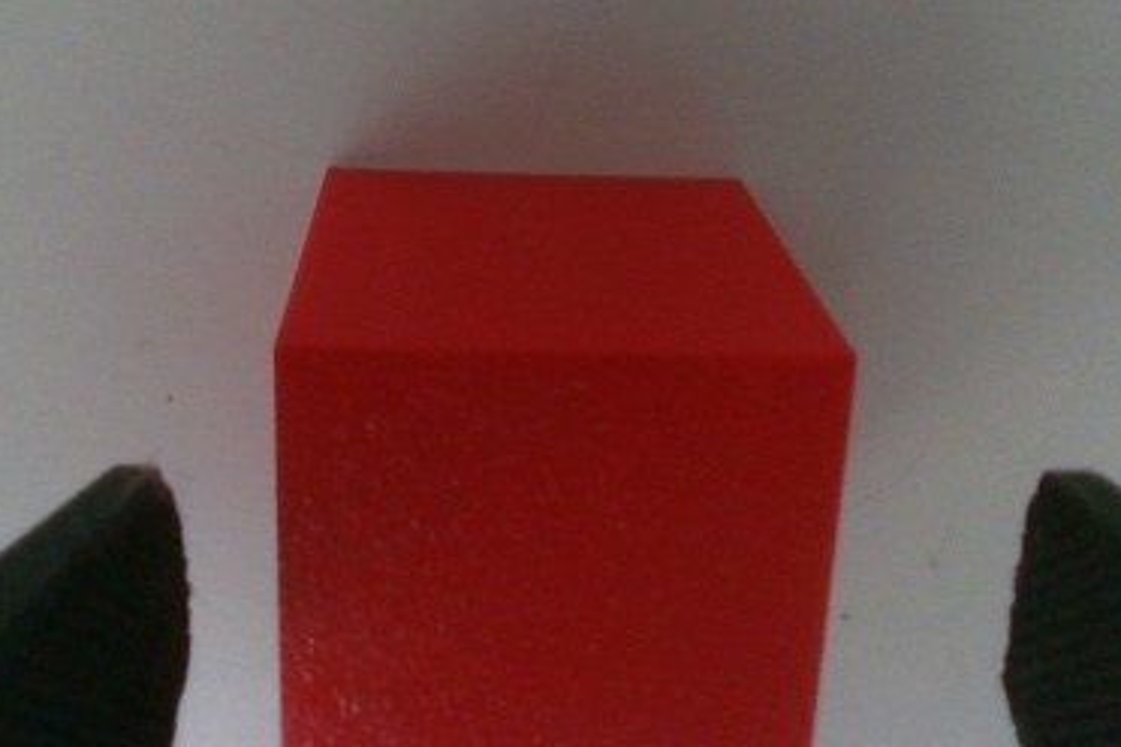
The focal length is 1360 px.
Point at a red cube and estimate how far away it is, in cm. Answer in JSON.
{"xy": [562, 477], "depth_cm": 11.2}
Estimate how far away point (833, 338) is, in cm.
11.5
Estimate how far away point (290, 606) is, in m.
0.115
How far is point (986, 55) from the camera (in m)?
0.156
